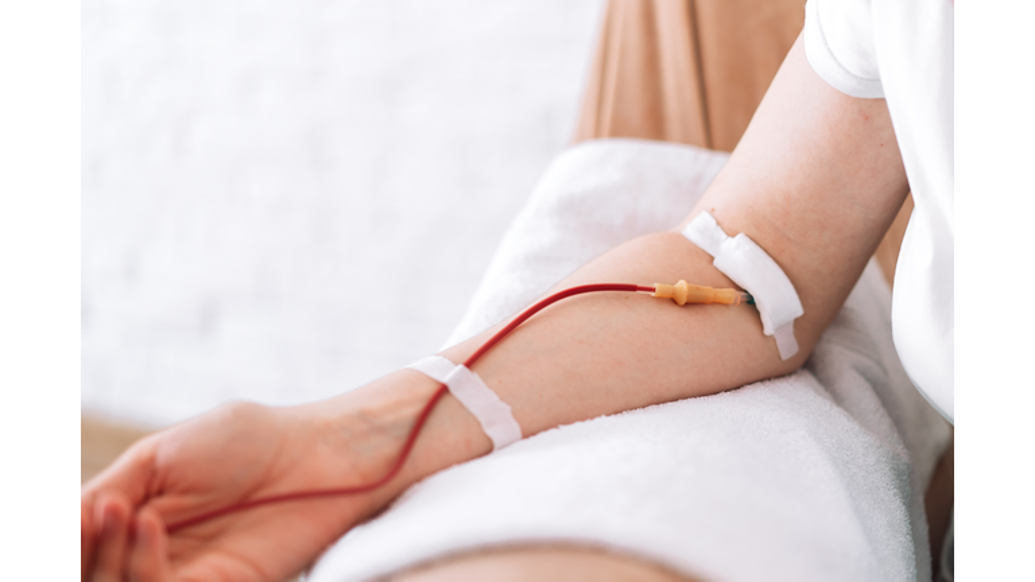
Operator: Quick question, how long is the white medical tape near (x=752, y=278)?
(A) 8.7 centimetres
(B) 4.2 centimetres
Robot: A
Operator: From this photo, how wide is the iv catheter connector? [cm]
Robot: 0.9 centimetres
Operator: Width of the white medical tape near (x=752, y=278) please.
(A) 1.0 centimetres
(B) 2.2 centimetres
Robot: B
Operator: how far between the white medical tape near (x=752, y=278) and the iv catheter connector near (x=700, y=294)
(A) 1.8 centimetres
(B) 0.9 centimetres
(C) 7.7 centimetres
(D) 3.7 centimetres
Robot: D
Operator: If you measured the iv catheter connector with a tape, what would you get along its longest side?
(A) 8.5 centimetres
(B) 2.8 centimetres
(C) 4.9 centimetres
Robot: C
